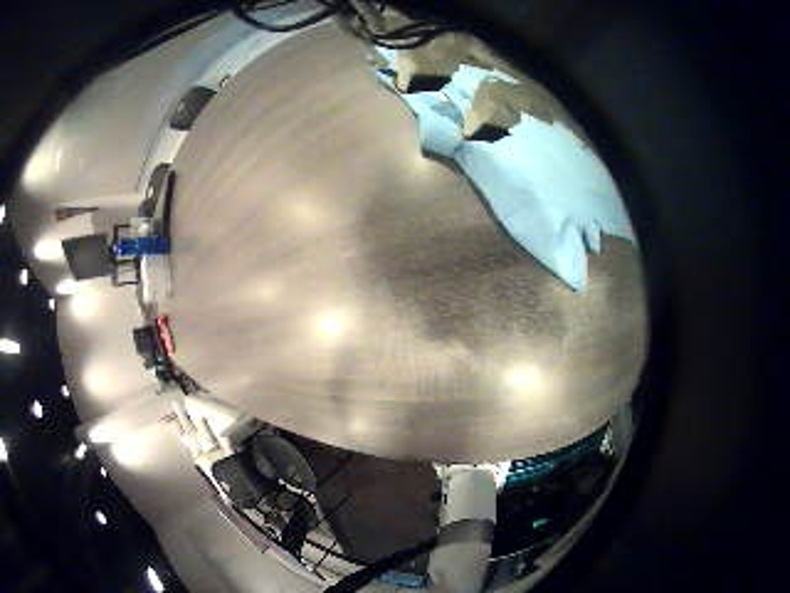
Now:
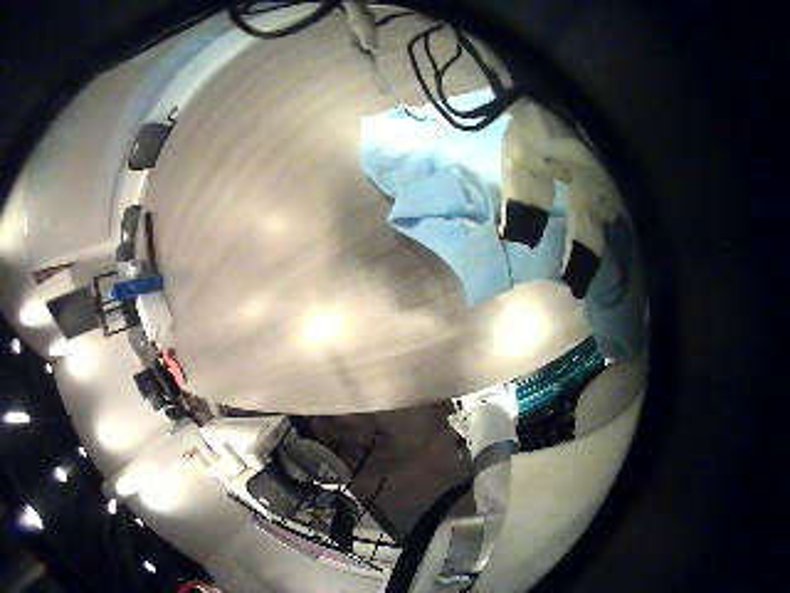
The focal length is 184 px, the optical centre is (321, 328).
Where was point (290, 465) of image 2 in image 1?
[260, 458]
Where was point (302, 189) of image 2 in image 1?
[331, 170]
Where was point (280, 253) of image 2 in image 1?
[289, 240]
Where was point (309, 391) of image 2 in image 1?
[288, 403]
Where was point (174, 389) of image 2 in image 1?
[165, 353]
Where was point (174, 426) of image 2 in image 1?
[161, 386]
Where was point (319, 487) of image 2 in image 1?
[283, 487]
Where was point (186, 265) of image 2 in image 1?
[195, 233]
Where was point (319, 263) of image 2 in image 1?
[331, 262]
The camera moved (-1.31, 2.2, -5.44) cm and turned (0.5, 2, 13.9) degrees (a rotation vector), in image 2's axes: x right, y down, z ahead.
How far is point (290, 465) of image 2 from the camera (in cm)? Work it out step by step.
Same point in image 1: (260, 458)
Lens distortion: too large to triangulate
Depth by eye ≈ 118.1 cm
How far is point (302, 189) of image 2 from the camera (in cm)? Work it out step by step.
Same point in image 1: (331, 170)
Lens distortion: too large to triangulate
Depth by eye ≈ 25.3 cm
